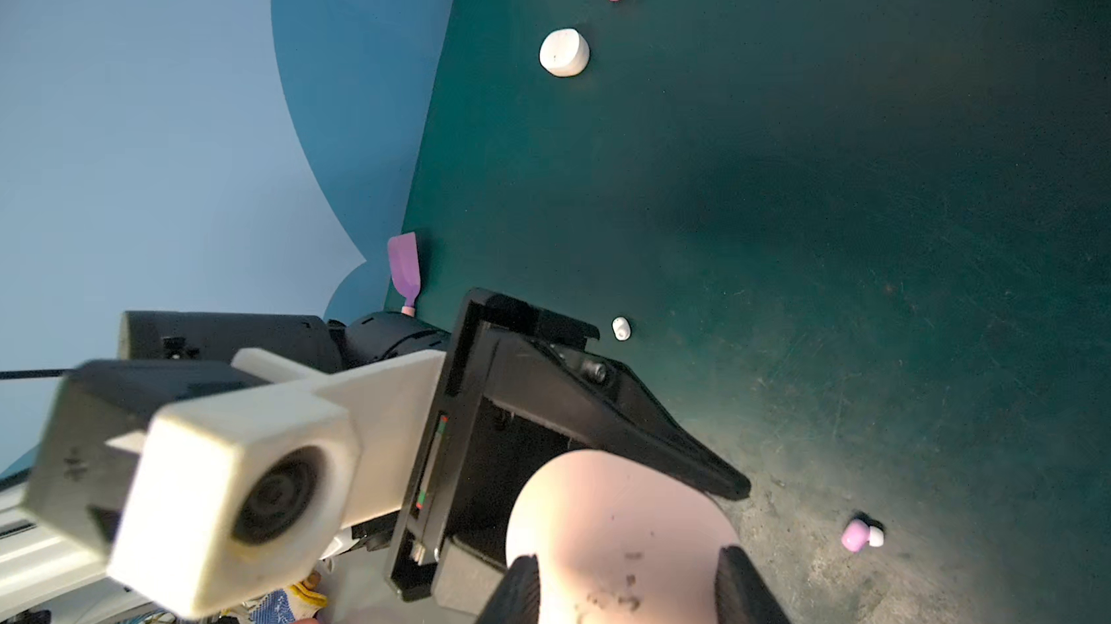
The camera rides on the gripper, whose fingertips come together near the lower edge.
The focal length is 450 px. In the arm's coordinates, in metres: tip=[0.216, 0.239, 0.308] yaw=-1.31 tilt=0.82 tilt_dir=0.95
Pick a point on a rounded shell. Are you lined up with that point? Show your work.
Rounded shell: pixel (617, 548)
Spot straight below the gripper: (612, 572)
Error right in the picture ≈ 0.003 m
Error up in the picture ≈ 0.006 m
Picture right, in the arm's axes = (cos(yaw), sin(yaw)) = (cos(-1.31), sin(-1.31)) = (0.258, -0.966)
Picture up, in the arm's axes = (-sin(yaw), cos(yaw)) = (0.966, 0.258)
Move = error right × picture right + error up × picture up = 0.003 × (0.258, -0.966) + 0.006 × (0.966, 0.258) = (0.007, -0.001) m
Target = tip + move = (0.216, 0.239) + (0.007, -0.001) = (0.223, 0.238) m
Distance to move = √(0.007² + (-0.001)²) = 0.007 m
Lined up (within 0.02 m)? 0.007 < 0.02, so yes
